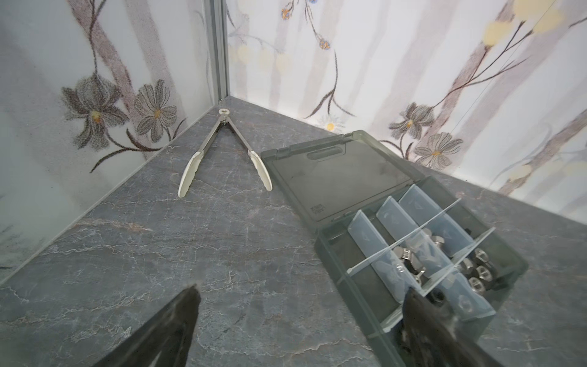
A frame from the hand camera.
**Question:** What's the lateral misalignment of the smoky-grey organizer box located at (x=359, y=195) relative to the jaws?
**Answer:** 12.3 cm right

**Question:** if the hand moves 10 cm straight ahead, does it still fall short of the smoky-grey organizer box
**Answer:** Yes

